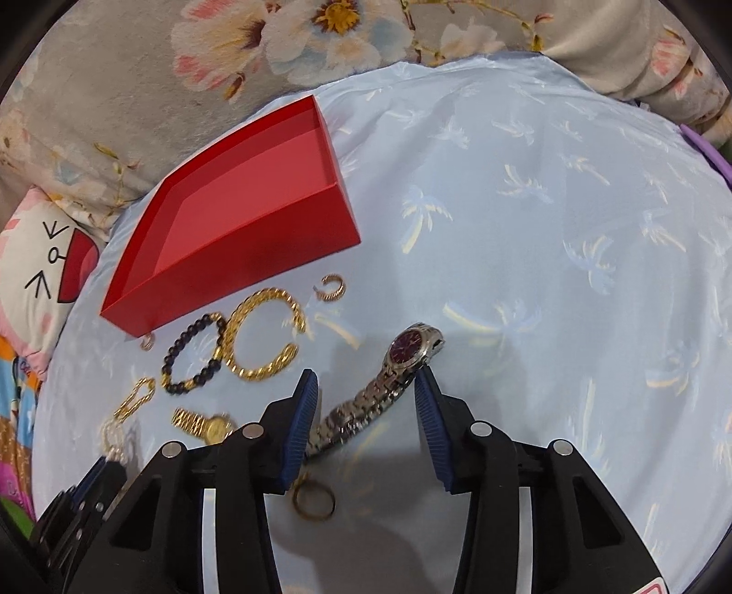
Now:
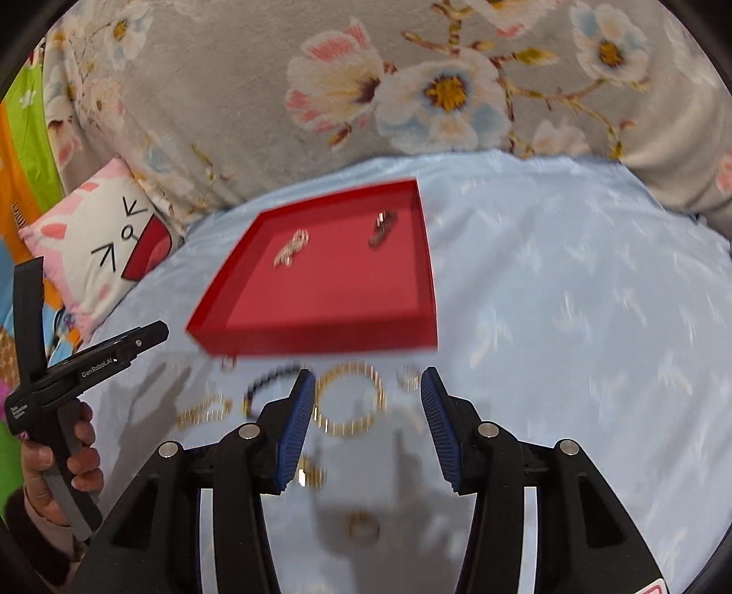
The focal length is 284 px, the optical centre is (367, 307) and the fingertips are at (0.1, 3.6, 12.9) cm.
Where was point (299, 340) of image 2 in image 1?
[207, 282]
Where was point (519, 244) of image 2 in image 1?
[438, 128]
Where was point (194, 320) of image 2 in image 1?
[108, 300]
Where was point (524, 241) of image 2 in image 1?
[445, 124]
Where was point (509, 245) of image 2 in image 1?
[427, 131]
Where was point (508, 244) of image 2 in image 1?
[425, 130]
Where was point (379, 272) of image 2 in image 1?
[285, 190]
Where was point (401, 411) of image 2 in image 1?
[326, 327]
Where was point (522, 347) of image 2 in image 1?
[465, 222]
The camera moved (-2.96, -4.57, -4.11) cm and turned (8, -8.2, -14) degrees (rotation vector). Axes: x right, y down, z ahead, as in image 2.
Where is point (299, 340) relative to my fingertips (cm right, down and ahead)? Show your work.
Match in image 1: (207, 282)
Lens distortion: too large to triangulate
Estimated depth: about 22.8 cm
Right of the camera = (x - centre x) * depth / focal length = (299 - 367) * 22.8 / 284 = -5.5 cm
Down from the camera = (y - centre y) * depth / focal length = (340 - 307) * 22.8 / 284 = 2.6 cm
From the fingertips = (right, down, depth) - fingertips = (-5.5, 2.6, 22.8) - (0.1, 3.6, 12.9) = (-5.6, -1.0, 9.9) cm
Is that point where the fingertips would close? no
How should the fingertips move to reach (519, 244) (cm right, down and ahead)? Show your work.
Match in image 1: (438, 128)
Lens distortion: too large to triangulate
Estimated depth: about 26.8 cm
Right of the camera: about 16.2 cm
Down from the camera: about -6.7 cm
From the fingertips = (right, down, depth) - fingertips = (16.2, -6.7, 26.8) - (0.1, 3.6, 12.9) = (16.1, -10.3, 13.9) cm
Is that point where the fingertips would close? no
